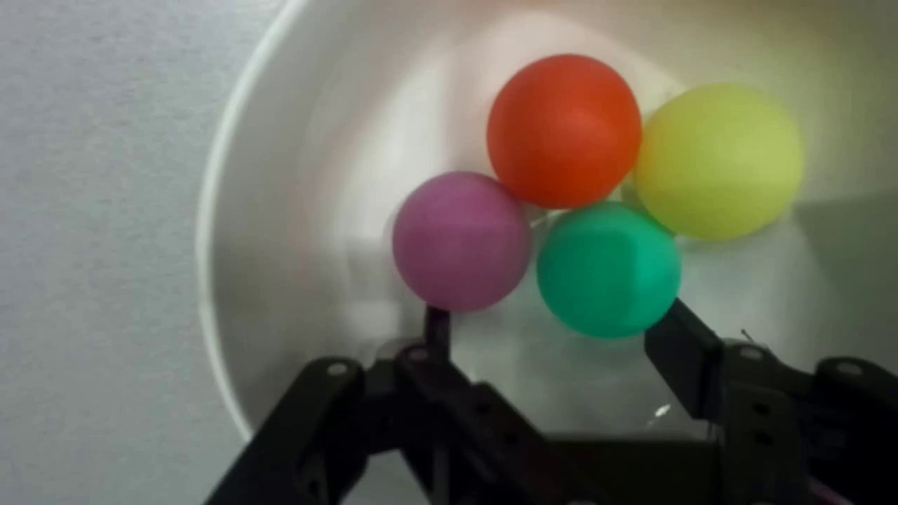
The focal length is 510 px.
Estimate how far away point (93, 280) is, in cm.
18.7
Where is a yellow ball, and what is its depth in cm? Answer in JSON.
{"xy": [719, 161], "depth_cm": 12.2}
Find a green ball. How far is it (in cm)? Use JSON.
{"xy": [609, 268], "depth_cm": 13.2}
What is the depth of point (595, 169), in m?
0.121
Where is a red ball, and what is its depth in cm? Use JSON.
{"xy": [565, 131], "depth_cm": 11.7}
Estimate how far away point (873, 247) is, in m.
0.142
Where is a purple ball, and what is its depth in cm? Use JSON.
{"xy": [462, 242], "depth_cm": 13.3}
